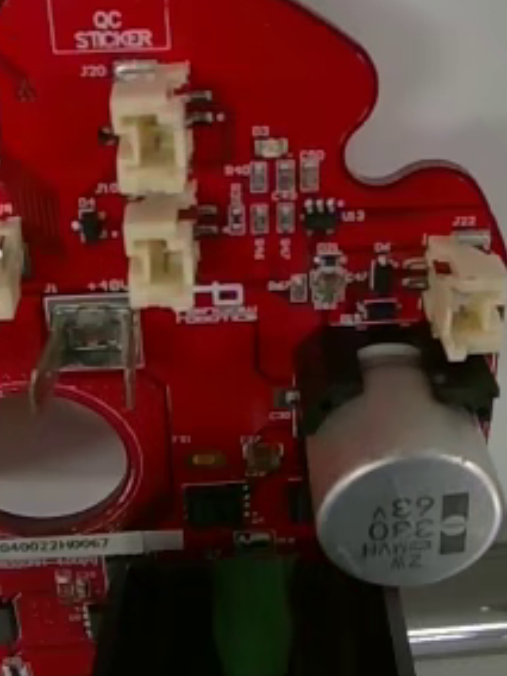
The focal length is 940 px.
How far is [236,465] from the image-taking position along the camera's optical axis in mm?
102

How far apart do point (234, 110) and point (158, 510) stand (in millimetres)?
46

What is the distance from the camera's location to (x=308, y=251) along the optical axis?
0.090 metres

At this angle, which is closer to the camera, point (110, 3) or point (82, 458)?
point (110, 3)

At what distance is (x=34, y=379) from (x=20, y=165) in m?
0.021

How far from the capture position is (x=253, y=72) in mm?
77

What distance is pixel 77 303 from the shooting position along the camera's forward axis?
88mm

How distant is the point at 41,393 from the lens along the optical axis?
0.091 metres

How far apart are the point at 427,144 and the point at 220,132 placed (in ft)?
0.090

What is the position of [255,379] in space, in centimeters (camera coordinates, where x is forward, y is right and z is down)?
(9.5, 0.0, 0.4)

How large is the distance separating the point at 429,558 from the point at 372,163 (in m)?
0.039

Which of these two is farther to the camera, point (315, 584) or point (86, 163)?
point (315, 584)

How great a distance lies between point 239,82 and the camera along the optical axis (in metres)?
0.077

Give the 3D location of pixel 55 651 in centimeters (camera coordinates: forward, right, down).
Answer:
(11.6, -2.3, 3.5)

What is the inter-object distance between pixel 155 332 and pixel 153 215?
1.5 cm

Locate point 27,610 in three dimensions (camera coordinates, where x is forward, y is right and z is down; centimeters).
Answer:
(11.2, -2.5, 3.0)

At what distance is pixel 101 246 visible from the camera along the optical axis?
0.279 feet

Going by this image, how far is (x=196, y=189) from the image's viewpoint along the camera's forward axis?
0.271 feet

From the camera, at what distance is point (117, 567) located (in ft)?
0.356

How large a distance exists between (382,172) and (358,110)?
0.015m
